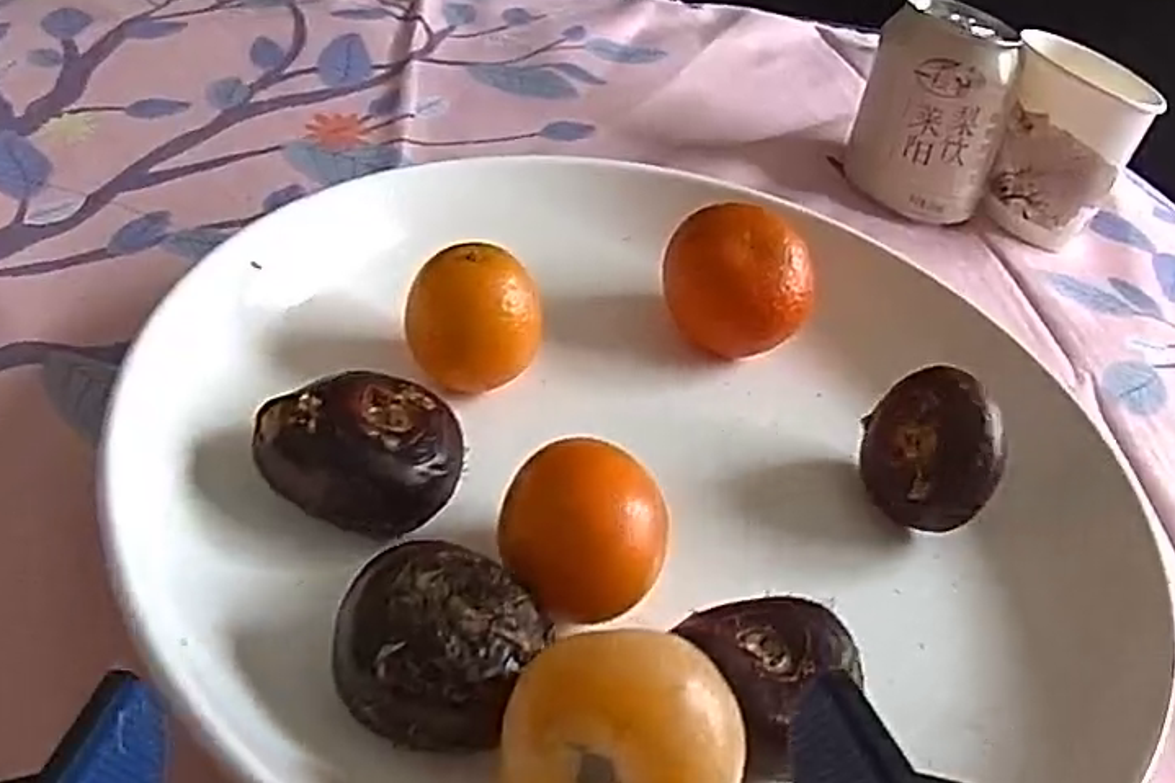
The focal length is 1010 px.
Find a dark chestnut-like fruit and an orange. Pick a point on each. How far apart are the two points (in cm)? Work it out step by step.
Dark chestnut-like fruit: pixel (438, 635), depth ≈ 17.5 cm
Orange: pixel (584, 523), depth ≈ 19.2 cm
Gap in the image plane ≈ 3.3 cm
Depth gap = 19.2 - 17.5 = 1.7 cm
Straight-line distance = √(gap in the image plane² + depth gap²) = √(3.3² + 1.7²) = 3.7 cm
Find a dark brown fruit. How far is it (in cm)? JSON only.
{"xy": [929, 442], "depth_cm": 23.5}
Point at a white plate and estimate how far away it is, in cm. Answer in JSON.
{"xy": [1020, 641], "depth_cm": 21.9}
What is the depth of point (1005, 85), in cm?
35.7
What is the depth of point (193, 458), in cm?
21.8
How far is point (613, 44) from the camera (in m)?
0.487
